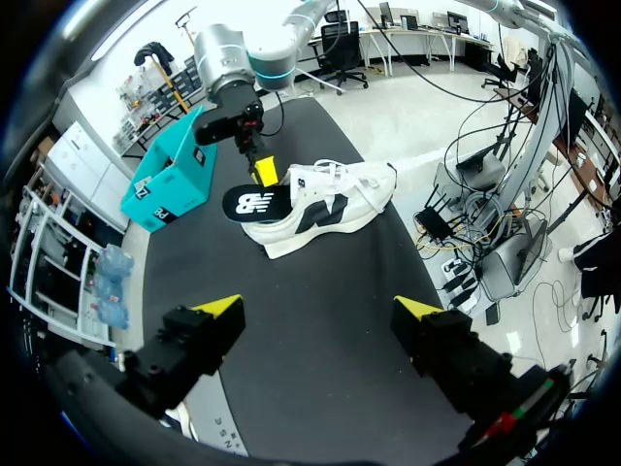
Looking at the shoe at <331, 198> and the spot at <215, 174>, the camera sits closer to the shoe at <331, 198>.
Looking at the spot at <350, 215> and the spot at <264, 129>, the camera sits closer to the spot at <350, 215>.
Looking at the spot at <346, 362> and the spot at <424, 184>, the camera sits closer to the spot at <346, 362>.
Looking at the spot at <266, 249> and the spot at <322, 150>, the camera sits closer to the spot at <266, 249>.
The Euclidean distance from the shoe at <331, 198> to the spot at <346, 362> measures 0.260 meters.
